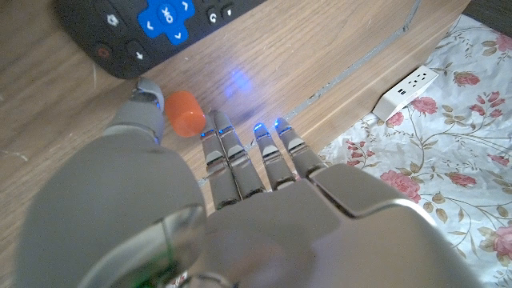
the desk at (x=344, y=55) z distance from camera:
0.239 metres
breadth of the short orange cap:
0.024 metres
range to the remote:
0.089 metres
